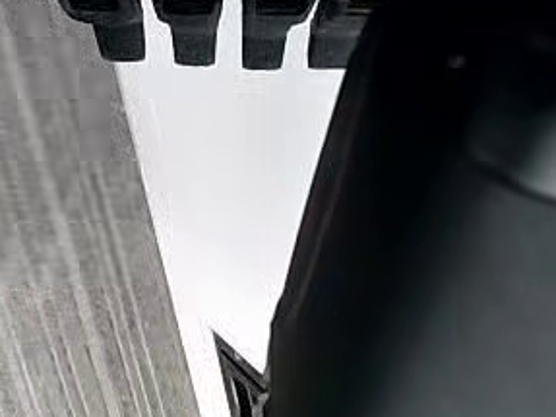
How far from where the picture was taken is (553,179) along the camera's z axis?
43mm

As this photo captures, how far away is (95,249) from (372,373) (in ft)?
1.983

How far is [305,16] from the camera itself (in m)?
0.117

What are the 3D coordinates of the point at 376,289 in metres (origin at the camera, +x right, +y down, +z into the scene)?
(0.009, 0.007, 0.053)

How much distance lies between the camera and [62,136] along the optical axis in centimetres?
57.5

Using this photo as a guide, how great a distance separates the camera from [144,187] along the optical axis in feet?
2.080

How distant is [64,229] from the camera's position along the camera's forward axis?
59.8 centimetres

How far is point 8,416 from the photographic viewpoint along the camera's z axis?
61.3 cm

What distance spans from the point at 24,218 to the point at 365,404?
0.582 meters

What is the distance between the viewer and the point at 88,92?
1.892 feet

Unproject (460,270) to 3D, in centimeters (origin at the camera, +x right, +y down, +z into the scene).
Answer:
(1.5, 0.5, 4.8)

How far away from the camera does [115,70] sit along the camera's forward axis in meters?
0.587

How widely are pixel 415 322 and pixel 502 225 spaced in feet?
0.037

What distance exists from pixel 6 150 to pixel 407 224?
0.575 metres

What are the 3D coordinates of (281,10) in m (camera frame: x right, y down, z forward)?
(0.001, -0.040, 0.114)

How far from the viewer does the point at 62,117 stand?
570 mm
